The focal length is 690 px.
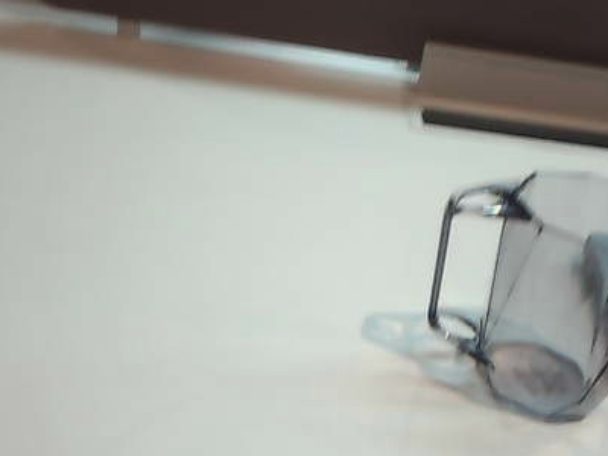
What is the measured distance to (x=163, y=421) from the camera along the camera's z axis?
0.305m

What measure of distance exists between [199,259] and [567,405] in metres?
0.224

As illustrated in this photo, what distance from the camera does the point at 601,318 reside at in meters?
0.288

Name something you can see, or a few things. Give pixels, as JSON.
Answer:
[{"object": "water cup", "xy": [561, 292]}]

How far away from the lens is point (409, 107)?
27.97 inches

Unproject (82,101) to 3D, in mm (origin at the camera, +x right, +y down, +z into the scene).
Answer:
(-189, -109, 615)

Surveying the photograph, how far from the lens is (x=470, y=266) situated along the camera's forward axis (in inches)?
17.65

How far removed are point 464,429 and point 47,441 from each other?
0.183 metres

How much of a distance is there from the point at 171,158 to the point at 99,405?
26.2 cm

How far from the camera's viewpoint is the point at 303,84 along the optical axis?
28.76 inches

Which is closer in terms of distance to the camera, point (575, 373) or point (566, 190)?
point (575, 373)

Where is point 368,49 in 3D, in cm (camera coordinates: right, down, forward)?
(7.1, -19.6, 76.2)

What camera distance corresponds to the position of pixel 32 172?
49.2cm

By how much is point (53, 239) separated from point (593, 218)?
0.305 m

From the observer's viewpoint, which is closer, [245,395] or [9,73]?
[245,395]

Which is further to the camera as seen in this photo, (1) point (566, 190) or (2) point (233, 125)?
(2) point (233, 125)

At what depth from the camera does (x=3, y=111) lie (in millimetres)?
576

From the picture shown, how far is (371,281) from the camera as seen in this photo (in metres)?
0.421
